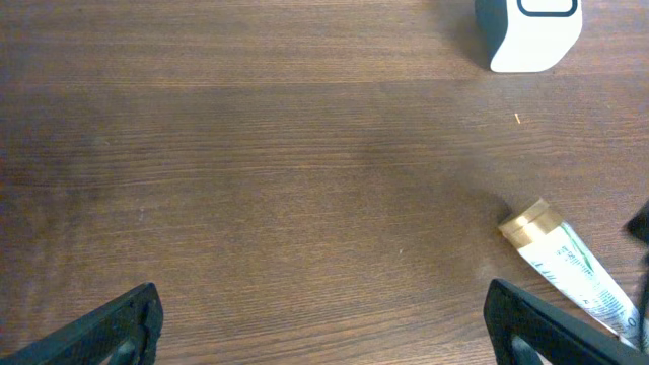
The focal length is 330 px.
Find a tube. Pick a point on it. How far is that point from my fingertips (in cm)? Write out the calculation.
Where the fingertips would meet: at (322, 299), depth ≈ 9.5 cm
Tube: at (546, 241), depth ≈ 26.8 cm
Ahead = object depth − fingertip depth = 26.8 − 9.5 = 17.3 cm
Right of the fingertips ≈ 18.2 cm
Down from the fingertips ≈ 1.4 cm
Distance = √(ahead² + right² + down²) = √(17.3² + 18.2² + 1.4²) = 25.1 cm
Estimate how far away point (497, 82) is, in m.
0.398
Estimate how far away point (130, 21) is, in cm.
38.0
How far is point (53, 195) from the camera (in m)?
0.301
